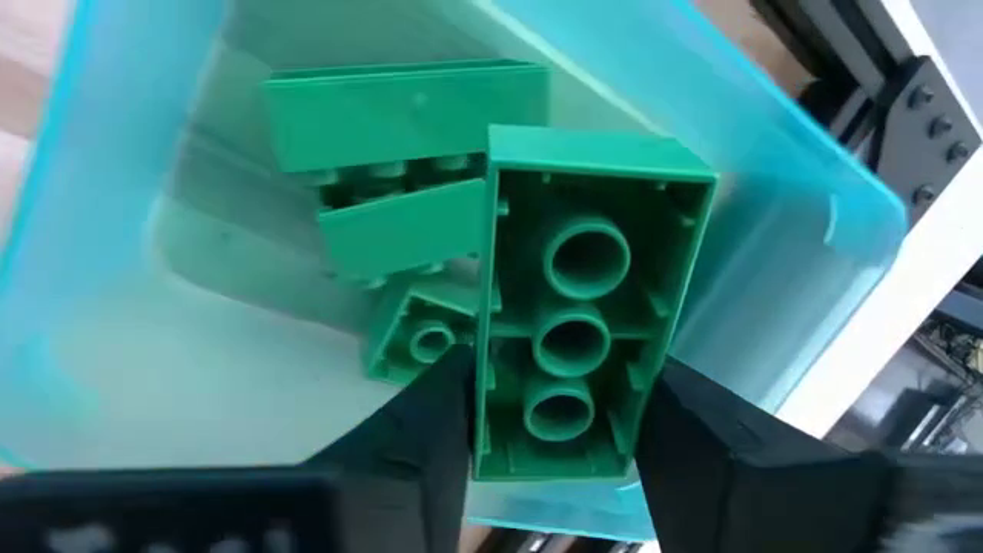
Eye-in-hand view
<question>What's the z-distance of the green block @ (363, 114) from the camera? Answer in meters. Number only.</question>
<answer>0.118</answer>
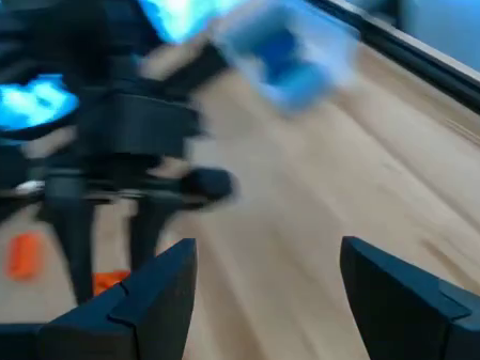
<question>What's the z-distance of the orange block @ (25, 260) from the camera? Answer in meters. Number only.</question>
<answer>0.495</answer>
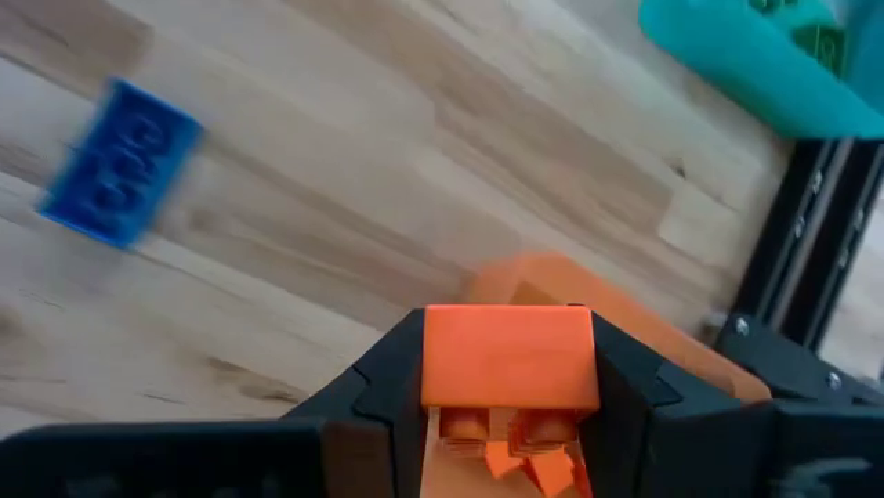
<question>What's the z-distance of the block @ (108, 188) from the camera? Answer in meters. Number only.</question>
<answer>0.191</answer>
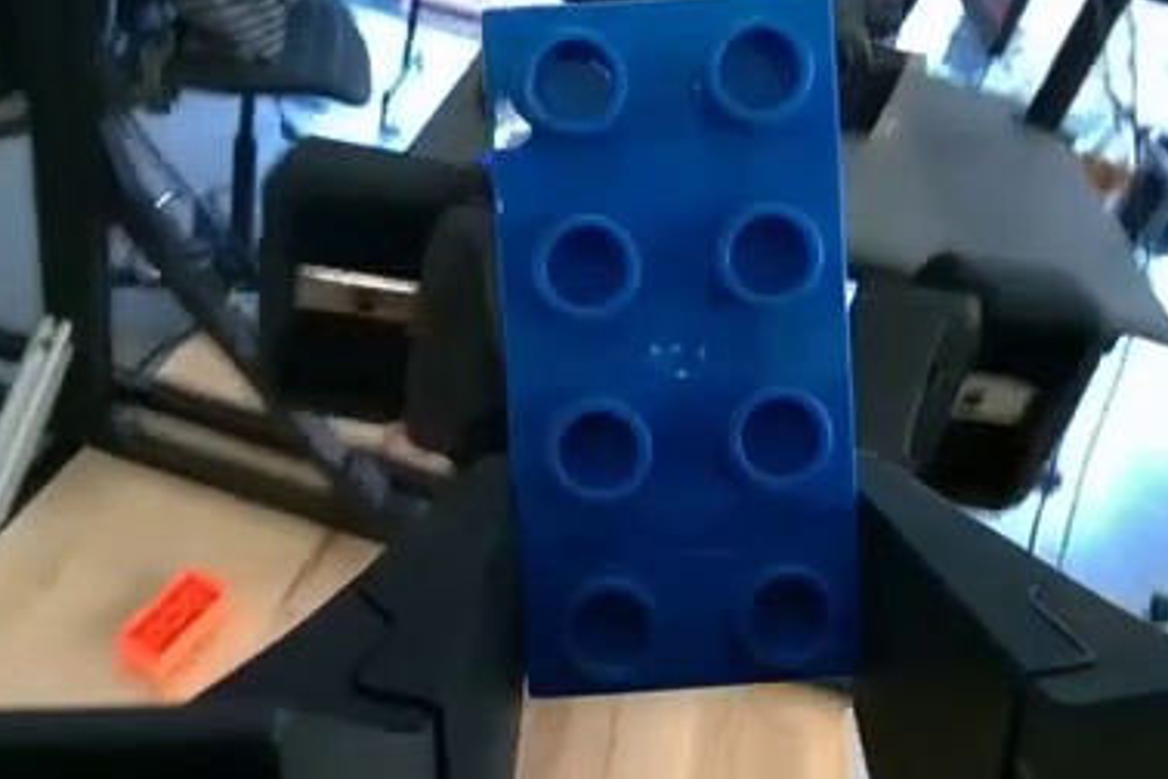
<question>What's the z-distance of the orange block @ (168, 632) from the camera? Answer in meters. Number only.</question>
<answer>0.594</answer>
